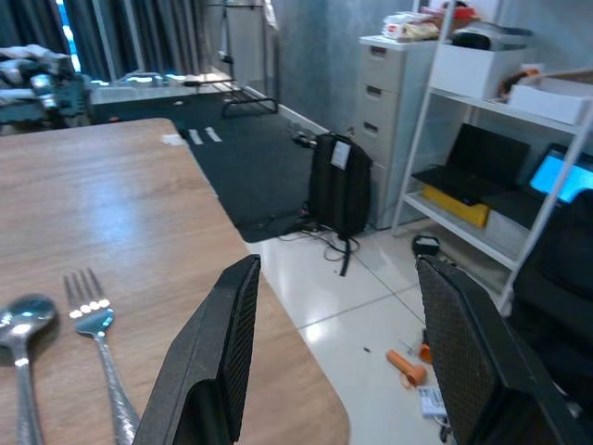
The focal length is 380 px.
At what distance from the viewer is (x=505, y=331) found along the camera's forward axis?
73 mm

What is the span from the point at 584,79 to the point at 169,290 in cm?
110.5

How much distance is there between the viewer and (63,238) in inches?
13.27

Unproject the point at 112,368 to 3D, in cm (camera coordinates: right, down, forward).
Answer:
(-10.7, 8.8, 21.8)

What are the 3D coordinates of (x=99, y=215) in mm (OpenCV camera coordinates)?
(-196, -2, 373)

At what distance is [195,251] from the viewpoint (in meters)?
0.319

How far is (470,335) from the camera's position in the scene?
7.4 centimetres

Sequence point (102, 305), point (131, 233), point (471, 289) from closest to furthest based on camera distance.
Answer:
point (471, 289)
point (102, 305)
point (131, 233)

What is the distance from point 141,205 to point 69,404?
226 mm

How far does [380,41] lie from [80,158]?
108.9 cm

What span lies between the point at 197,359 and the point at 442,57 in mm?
1285

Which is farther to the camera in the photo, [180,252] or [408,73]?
[408,73]

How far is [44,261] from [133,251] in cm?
7.0

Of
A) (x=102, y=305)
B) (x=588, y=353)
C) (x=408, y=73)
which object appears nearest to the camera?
(x=102, y=305)

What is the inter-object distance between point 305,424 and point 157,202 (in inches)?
11.07

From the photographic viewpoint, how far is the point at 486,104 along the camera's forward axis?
1.058 meters

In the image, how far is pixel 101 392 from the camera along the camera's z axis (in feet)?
0.671

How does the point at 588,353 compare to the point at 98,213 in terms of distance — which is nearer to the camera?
the point at 98,213

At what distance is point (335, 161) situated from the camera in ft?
4.578

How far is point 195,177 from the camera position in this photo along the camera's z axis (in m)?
0.447

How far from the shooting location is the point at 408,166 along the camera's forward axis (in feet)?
4.472

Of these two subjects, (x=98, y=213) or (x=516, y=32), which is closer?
(x=98, y=213)

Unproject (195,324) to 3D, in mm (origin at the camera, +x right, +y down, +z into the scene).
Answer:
(-21, 22, 78)
